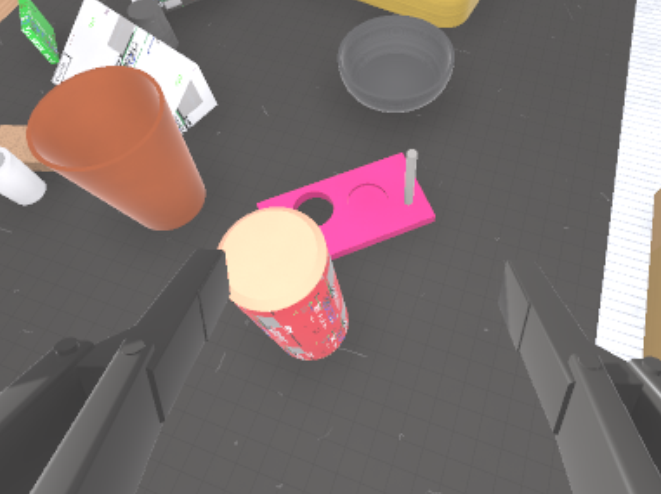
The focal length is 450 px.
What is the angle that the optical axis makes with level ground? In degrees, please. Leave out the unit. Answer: 65
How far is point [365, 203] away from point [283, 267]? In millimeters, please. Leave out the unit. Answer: 167
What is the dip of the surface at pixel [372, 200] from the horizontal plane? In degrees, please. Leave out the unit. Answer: 0
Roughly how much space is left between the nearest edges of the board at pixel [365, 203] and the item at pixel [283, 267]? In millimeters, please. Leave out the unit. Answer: 15
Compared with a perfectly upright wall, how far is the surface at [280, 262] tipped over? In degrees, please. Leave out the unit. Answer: 90
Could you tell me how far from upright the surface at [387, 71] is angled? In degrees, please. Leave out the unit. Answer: 90
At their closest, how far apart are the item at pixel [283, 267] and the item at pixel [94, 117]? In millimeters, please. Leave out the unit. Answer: 98
